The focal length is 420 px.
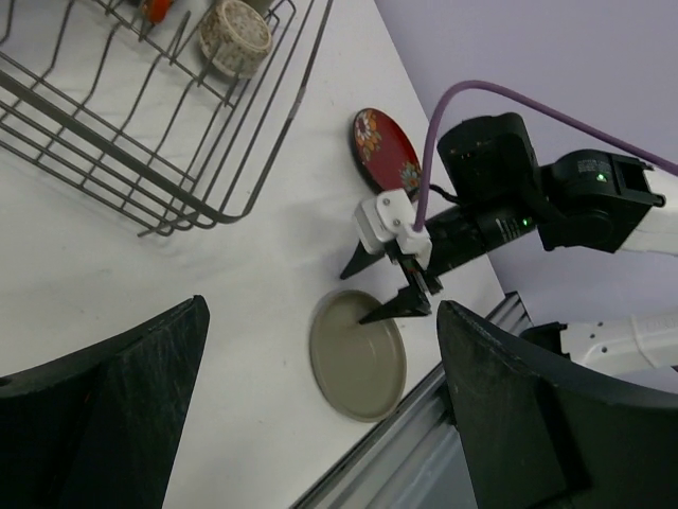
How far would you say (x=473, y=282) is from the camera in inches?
28.97

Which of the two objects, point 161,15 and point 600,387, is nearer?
point 600,387

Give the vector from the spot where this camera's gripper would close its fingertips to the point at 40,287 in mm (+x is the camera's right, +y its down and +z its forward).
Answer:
(-196, 3, 130)

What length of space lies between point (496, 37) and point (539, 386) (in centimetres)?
84.3

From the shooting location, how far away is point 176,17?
1.443 feet

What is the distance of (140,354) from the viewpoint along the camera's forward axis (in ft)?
0.328

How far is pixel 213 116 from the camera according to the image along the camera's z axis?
43.2cm

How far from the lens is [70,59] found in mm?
343

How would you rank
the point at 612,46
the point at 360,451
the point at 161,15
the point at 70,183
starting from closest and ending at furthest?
the point at 70,183, the point at 161,15, the point at 360,451, the point at 612,46

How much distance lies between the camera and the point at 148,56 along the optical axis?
0.398 meters

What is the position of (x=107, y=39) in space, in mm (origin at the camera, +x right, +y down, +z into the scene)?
(-209, -197, 372)

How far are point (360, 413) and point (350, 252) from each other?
0.190 metres

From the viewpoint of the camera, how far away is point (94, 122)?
34.1 centimetres

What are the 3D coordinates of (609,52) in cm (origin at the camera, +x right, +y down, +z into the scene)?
(44.0, -33.1, 66.2)

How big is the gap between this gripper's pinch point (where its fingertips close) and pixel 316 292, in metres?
0.311

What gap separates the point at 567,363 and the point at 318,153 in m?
0.484

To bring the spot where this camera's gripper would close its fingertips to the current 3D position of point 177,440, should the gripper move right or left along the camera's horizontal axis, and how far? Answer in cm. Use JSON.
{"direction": "left", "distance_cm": 4.2}

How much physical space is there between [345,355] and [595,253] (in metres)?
0.558

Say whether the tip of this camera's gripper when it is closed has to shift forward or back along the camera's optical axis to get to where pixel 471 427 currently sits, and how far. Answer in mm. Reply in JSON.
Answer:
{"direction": "back", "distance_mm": 38}

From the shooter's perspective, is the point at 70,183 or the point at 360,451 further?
the point at 360,451

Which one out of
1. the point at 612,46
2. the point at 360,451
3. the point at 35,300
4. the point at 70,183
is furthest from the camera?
the point at 612,46

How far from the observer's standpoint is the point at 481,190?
1.187 feet

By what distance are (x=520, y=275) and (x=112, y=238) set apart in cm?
75.4

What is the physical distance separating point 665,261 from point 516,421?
2.602 feet

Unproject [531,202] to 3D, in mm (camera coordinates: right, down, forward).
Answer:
(167, -48, 355)

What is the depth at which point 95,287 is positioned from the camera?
30.4 cm

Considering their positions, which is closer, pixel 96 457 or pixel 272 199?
pixel 96 457
